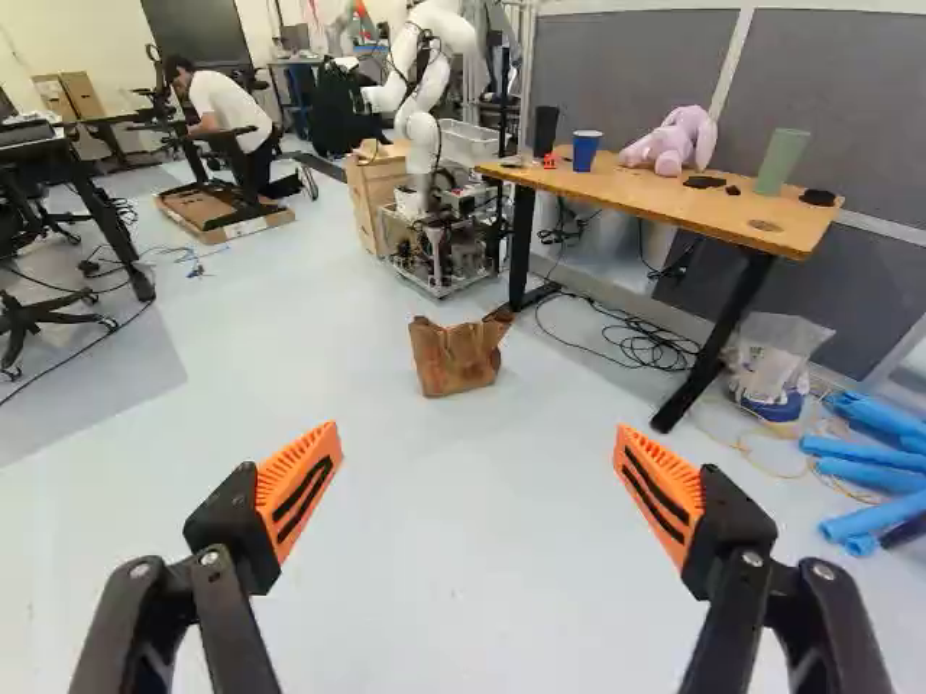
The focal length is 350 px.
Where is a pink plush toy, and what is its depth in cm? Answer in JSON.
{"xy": [676, 142], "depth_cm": 113.7}
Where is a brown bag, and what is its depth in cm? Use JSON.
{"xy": [456, 357], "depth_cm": 124.7}
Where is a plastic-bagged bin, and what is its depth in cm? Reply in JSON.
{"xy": [771, 369], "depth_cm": 115.5}
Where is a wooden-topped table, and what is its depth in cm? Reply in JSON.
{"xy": [651, 198], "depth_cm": 97.5}
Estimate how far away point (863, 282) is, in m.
1.094
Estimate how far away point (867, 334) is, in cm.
114.5
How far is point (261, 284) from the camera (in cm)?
198.8
